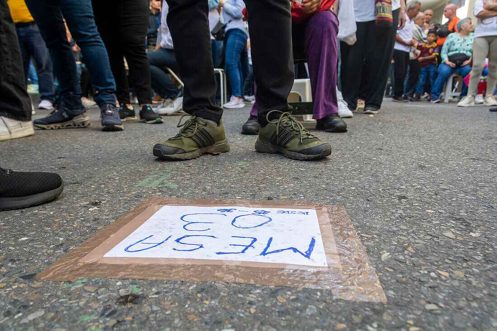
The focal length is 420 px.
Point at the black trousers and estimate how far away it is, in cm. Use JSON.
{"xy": [374, 63], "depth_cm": 266.9}
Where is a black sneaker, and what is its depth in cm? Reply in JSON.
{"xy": [63, 118], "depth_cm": 215.9}
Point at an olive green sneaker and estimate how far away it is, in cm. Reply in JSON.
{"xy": [193, 141], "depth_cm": 144.0}
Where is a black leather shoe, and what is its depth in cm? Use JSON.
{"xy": [331, 123], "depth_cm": 195.5}
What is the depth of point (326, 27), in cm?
189.2
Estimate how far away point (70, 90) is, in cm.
209.0
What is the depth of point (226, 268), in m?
0.788
